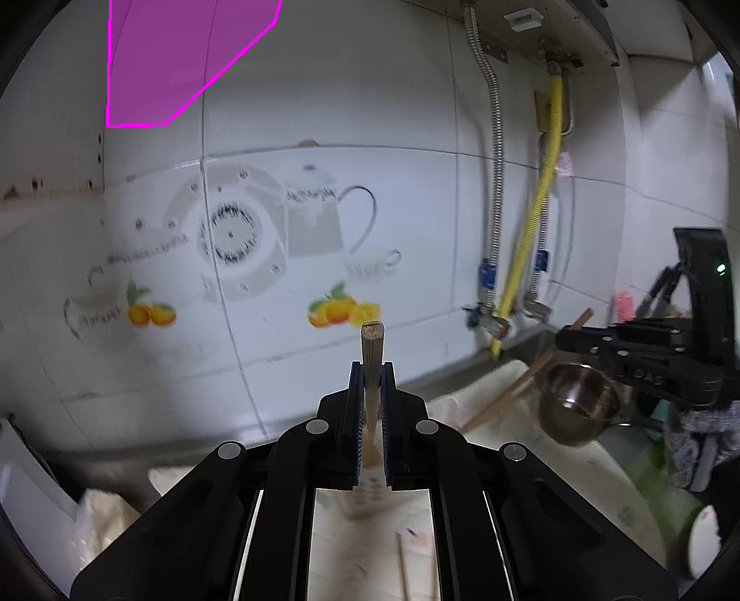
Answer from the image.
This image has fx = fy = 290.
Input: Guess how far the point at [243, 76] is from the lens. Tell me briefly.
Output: Approximately 21.2cm.
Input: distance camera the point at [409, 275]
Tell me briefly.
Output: Close to 39.6cm.
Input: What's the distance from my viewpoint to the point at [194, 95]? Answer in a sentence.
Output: It's roughly 19.7cm from the lens.
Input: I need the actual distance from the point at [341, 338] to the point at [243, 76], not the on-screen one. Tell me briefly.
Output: 35.1cm or so.
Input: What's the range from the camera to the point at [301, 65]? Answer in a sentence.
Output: I'd say 23.4cm.
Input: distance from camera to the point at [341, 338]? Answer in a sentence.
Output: I'd say 38.2cm.
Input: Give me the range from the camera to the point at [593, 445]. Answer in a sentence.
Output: Its depth is about 37.7cm.
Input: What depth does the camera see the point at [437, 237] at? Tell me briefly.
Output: Somewhere near 39.5cm.
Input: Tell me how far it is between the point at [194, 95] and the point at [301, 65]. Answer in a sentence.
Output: I get 12.4cm.
